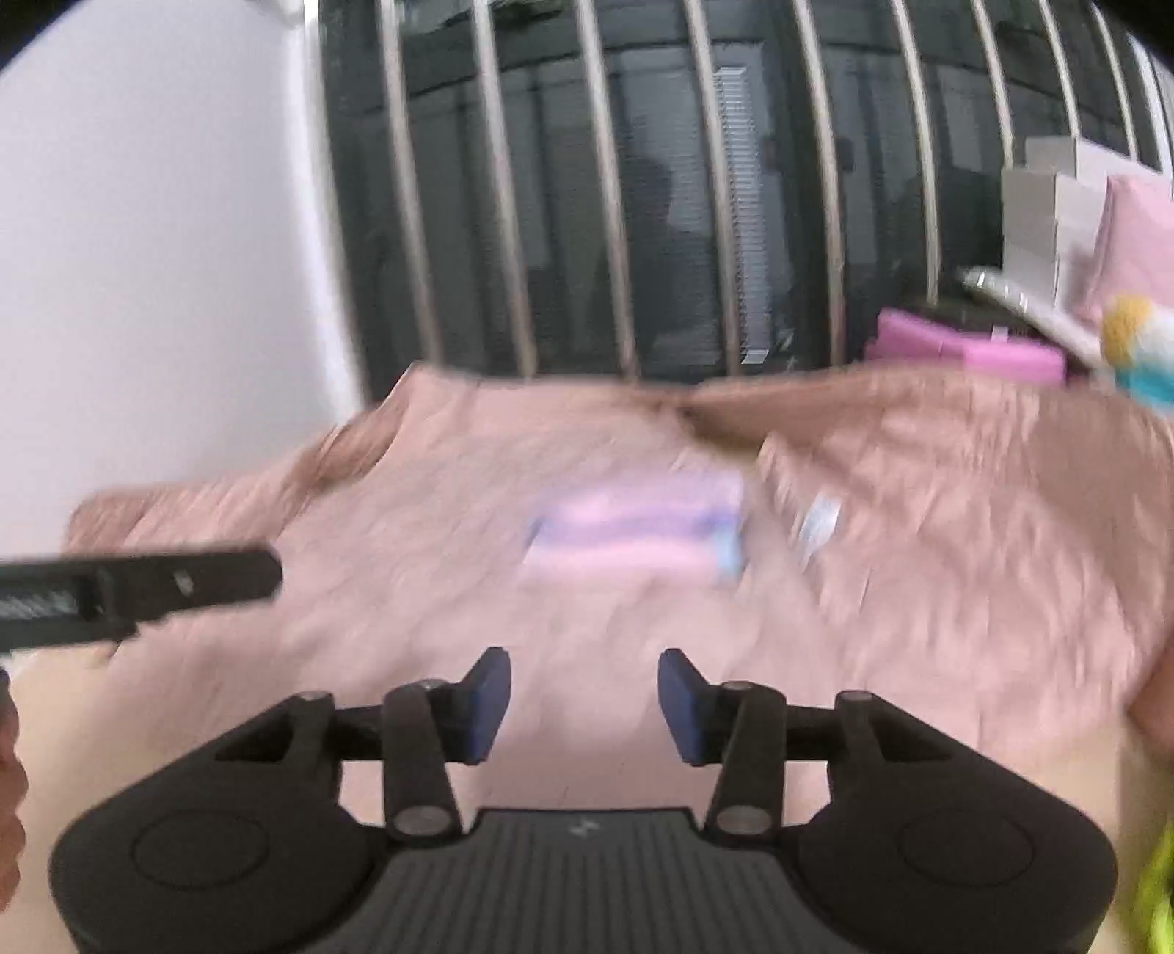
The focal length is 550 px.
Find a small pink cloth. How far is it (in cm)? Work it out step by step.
Position in the image: (674, 525)
Edges: (535, 527), (739, 527)
Size in pixels = 739 − 535 = 204 px
Real size ≈ 13.6 cm
Depth = focal length × real size / size in pixels = 550 × 13.6 / 204 = 36.7 cm
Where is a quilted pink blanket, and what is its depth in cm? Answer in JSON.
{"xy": [988, 574], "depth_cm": 26.9}
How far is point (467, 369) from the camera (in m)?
0.714
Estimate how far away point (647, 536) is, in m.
0.341
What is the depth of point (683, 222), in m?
0.577
